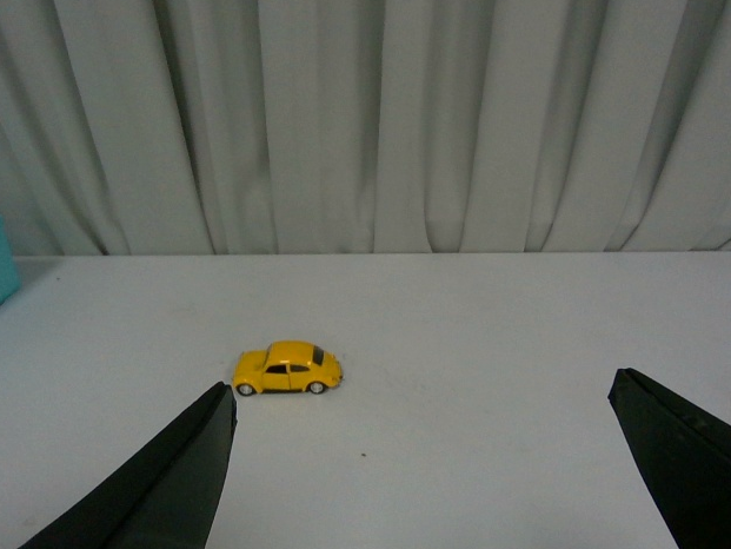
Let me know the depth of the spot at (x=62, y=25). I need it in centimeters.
I'd say 50.3 cm.
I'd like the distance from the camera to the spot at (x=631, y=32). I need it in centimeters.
Looks like 51.6 cm.
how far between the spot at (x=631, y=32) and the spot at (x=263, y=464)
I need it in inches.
It comes to 23.1 in.
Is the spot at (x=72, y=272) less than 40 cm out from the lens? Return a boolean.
False
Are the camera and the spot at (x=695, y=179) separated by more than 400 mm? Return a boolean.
True
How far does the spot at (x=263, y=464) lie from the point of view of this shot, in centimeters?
I'd estimate 39.1 cm.
